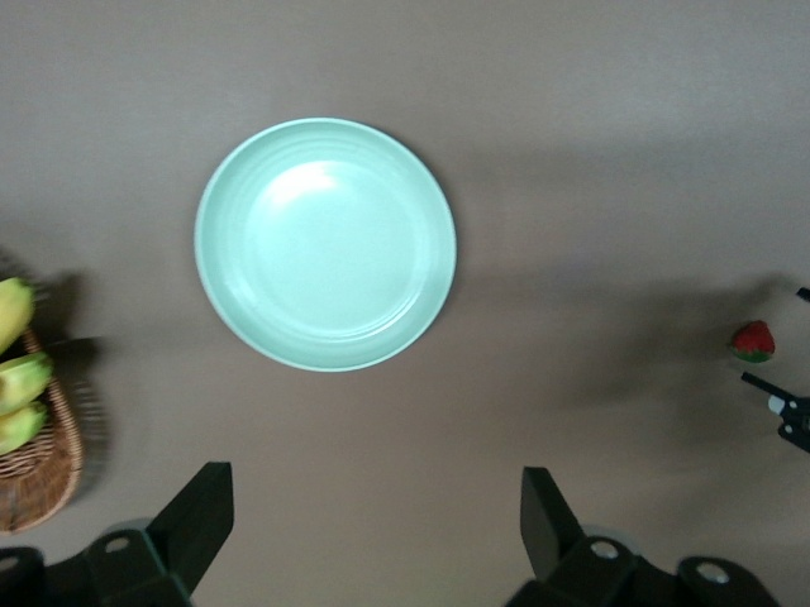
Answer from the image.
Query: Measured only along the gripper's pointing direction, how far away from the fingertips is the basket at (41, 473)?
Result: About 11 inches.
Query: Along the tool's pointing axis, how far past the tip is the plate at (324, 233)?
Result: Close to 9 inches.
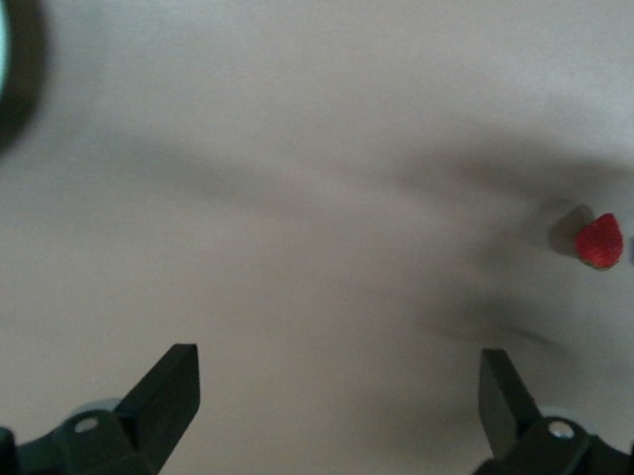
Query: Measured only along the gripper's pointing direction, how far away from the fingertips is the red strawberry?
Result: About 6 inches.
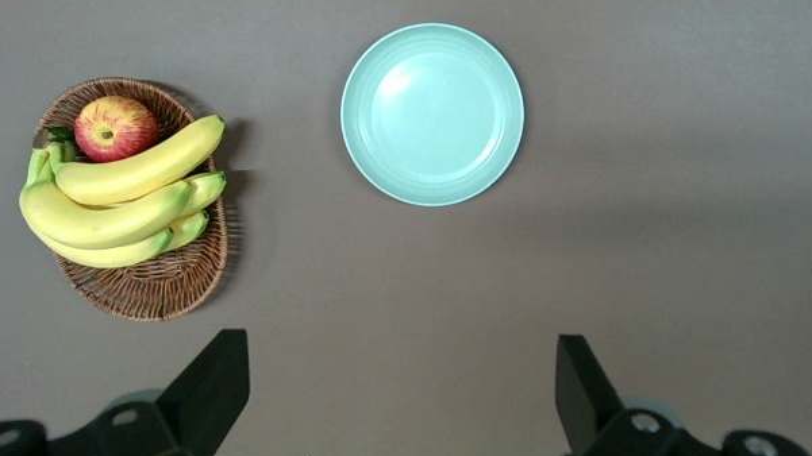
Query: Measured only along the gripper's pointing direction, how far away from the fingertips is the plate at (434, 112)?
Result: About 17 inches.
